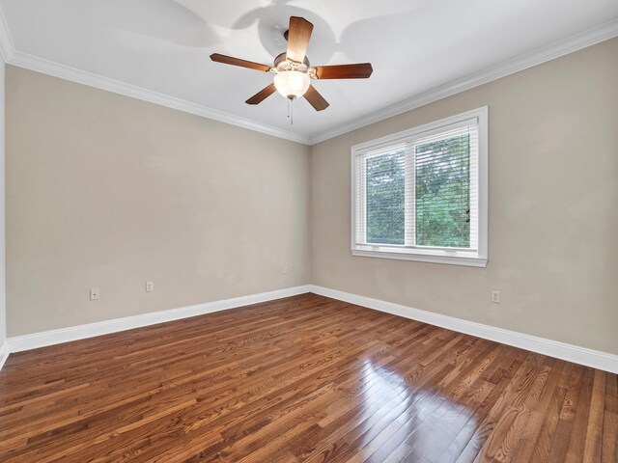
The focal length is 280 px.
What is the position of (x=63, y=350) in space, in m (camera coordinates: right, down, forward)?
(-2.32, 1.12, 2.61)

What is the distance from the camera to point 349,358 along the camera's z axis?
8.02 feet

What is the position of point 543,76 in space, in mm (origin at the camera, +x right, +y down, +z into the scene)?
(2130, -1410, 2514)

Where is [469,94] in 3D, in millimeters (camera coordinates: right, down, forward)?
(1735, -1485, 2982)

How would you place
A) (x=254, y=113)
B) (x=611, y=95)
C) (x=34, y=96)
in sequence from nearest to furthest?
(x=611, y=95)
(x=34, y=96)
(x=254, y=113)

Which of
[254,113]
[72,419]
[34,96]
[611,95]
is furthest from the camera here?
[254,113]

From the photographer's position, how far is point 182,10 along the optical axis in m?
2.01

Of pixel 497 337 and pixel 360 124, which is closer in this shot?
pixel 497 337

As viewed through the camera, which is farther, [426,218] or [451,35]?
[426,218]

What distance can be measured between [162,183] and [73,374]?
2.09 m

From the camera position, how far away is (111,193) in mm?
3037

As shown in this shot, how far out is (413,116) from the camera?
3479mm

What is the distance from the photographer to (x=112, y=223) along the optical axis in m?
3.04

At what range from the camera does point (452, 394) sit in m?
1.91

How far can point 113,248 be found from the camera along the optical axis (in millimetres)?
3051

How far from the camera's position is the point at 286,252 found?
4.64m

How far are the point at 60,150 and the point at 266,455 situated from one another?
329cm

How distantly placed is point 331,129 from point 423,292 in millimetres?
2820

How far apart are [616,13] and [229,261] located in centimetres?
443

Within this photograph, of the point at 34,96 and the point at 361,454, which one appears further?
the point at 34,96

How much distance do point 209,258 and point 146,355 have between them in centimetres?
147

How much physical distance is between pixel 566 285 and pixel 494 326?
2.38 ft

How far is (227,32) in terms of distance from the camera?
224cm
